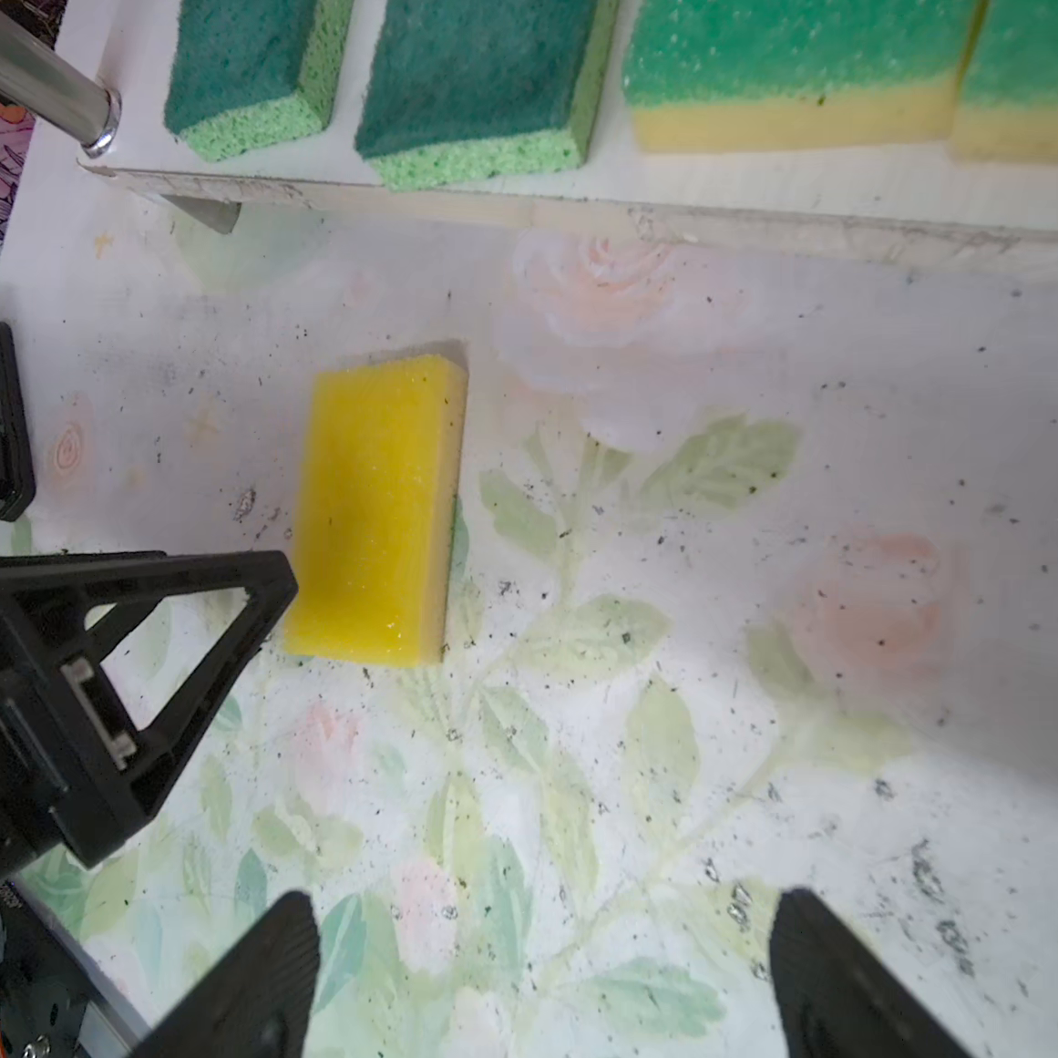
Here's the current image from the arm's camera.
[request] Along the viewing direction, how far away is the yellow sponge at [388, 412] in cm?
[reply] It's roughly 24.7 cm from the lens.
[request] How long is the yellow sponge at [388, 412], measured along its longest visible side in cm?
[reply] Looks like 11.4 cm.
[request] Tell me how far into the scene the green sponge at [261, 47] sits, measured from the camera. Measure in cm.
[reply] Estimated at 20.1 cm.
